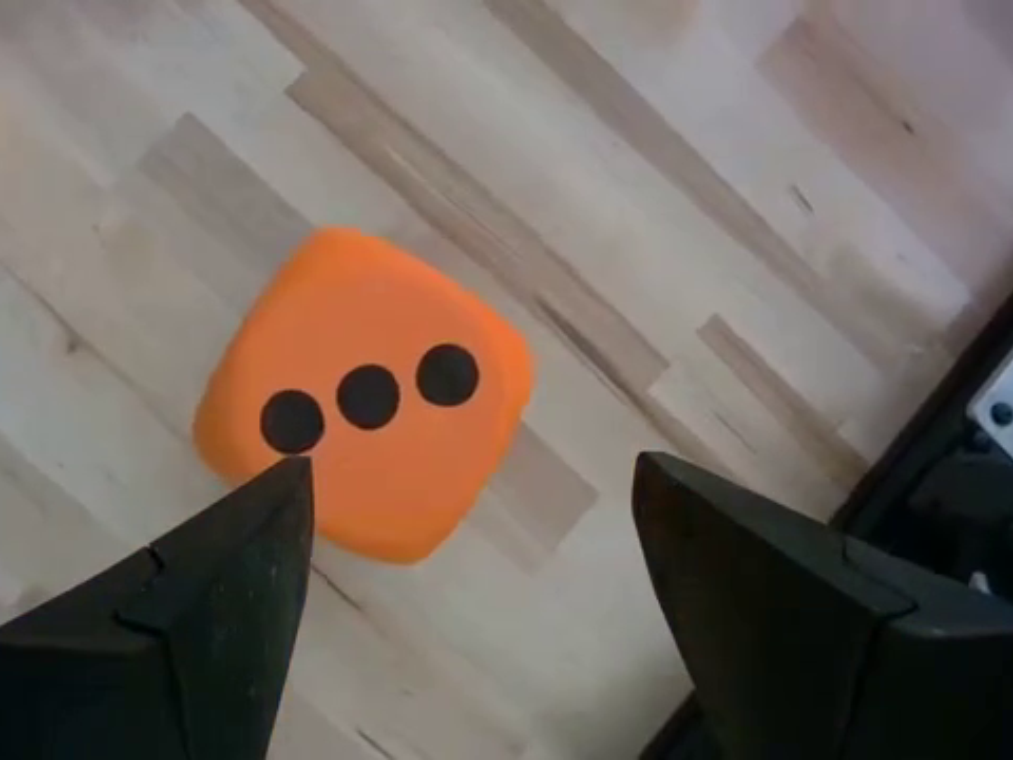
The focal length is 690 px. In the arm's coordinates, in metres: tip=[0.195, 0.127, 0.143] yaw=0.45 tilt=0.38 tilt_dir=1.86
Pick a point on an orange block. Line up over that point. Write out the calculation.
Orange block: at (370, 381)
Spot straight below the gripper: (445, 447)
Gap right in the picture ≈ -0.020 m
Gap up in the picture ≈ 0.018 m
Picture right, in the arm's axes = (cos(yaw), sin(yaw)) = (cos(0.45), sin(0.45)) = (0.900, 0.435)
Picture up, in the arm's axes = (-sin(yaw), cos(yaw)) = (-0.435, 0.900)
Move = gap right × picture right + gap up × picture up = -0.020 × (0.900, 0.435) + 0.018 × (-0.435, 0.900) = (-0.026, 0.007) m
Goal = tip + move = (0.195, 0.127) + (-0.026, 0.007) = (0.169, 0.134) m
Length of the move = √((-0.026)² + 0.007²) = 0.027 m
Lined up to begin with (within 0.02 m)? 0.027 ≥ 0.02, so no
